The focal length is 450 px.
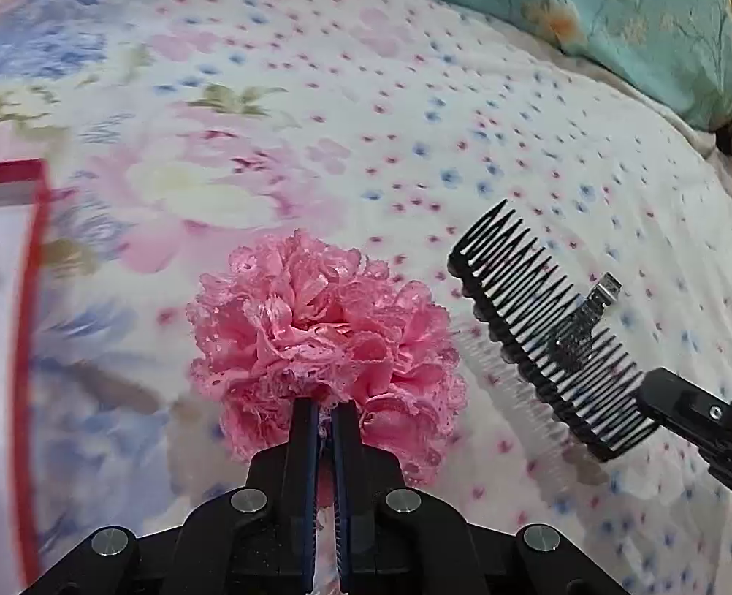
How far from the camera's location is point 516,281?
0.689ft

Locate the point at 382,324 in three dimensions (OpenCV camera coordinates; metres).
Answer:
(0.005, 0.007, 0.125)

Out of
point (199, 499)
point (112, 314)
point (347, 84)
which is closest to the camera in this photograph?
point (199, 499)

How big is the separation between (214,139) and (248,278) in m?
0.18

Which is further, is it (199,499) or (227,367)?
(199,499)

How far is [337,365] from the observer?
0.374 ft

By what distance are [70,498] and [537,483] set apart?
22.0cm

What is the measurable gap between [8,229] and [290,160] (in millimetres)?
184

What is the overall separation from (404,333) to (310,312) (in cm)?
2.8

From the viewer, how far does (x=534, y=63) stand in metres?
0.47

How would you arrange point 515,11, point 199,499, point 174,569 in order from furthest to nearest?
point 515,11
point 199,499
point 174,569

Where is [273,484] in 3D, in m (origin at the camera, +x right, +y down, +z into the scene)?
(-0.018, 0.038, 0.084)

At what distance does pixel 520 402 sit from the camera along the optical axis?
0.23m

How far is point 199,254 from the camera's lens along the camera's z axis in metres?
0.22

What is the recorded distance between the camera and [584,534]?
195mm

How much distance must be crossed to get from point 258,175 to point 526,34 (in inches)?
16.88

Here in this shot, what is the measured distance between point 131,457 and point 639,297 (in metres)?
0.34

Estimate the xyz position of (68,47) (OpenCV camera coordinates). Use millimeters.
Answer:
(-231, -202, 260)

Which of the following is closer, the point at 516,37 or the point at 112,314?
the point at 112,314

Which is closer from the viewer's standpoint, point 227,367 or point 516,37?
point 227,367

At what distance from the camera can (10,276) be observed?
17.5 cm

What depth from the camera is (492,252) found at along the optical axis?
0.21m

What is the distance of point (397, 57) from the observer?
0.39 meters
